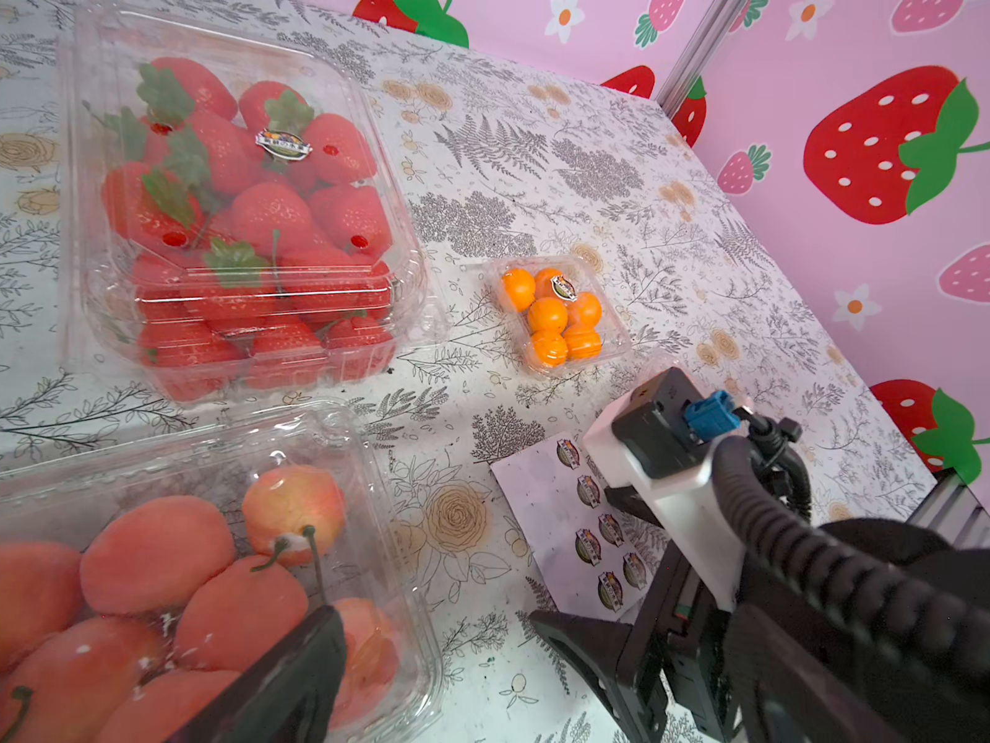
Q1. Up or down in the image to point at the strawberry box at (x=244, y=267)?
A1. Up

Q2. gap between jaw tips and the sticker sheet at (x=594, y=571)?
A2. ~7.4 in

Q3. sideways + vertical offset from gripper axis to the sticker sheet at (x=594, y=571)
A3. 1.4 in right, 5.3 in down

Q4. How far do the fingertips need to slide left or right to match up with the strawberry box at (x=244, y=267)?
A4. 5.7 in left

